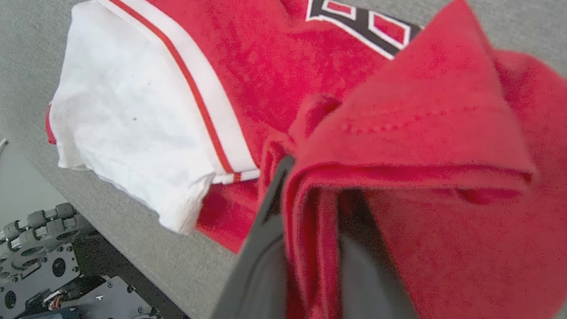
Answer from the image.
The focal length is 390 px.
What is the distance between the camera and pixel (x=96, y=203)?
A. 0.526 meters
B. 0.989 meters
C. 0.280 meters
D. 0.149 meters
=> C
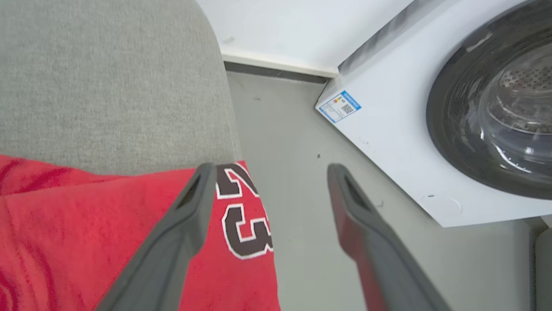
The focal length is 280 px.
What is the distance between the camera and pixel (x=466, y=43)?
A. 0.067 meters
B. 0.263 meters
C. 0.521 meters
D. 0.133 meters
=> C
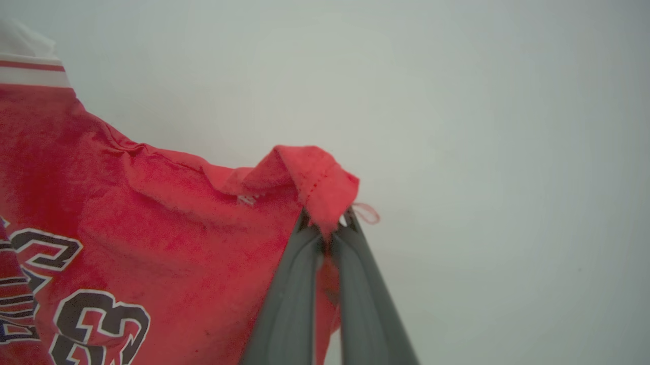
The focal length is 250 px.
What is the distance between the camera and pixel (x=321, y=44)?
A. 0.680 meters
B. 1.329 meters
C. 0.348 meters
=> C
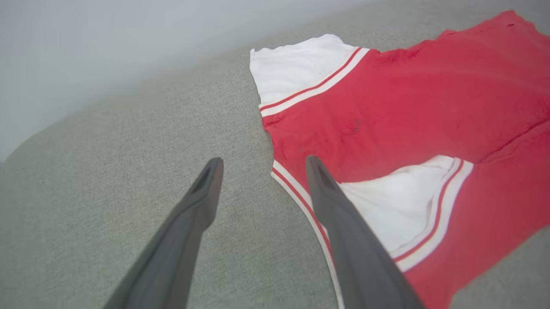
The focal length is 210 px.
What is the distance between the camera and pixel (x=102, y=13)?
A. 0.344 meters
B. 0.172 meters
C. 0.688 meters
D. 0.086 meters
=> A
